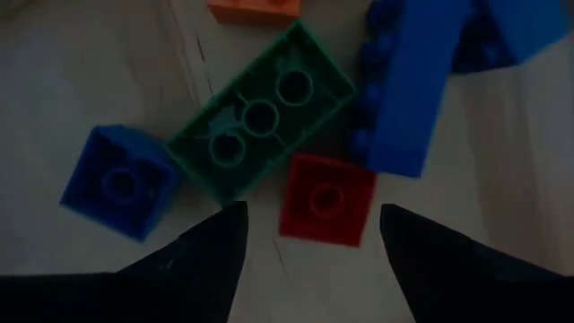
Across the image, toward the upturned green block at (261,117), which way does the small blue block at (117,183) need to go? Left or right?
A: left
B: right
B
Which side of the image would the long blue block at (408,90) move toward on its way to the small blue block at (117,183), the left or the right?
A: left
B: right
A
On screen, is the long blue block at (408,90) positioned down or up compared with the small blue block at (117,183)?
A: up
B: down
A
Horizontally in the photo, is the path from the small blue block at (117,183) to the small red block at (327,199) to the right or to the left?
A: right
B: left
A
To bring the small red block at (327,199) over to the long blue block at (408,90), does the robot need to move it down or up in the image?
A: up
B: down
A
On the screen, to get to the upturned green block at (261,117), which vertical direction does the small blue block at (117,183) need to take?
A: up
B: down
A
